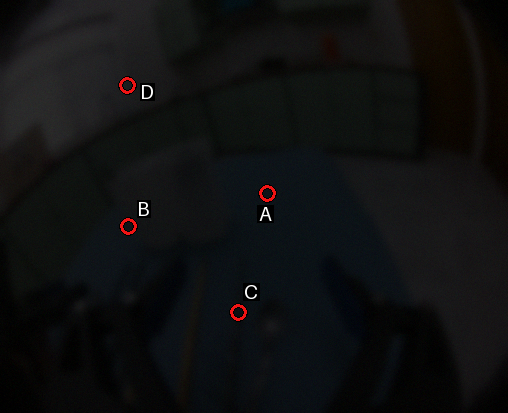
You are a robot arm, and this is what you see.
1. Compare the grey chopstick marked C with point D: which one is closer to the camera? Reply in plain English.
The grey chopstick marked C, by the look of it.
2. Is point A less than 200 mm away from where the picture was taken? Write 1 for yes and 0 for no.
0
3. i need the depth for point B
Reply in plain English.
It's about 341 mm away.
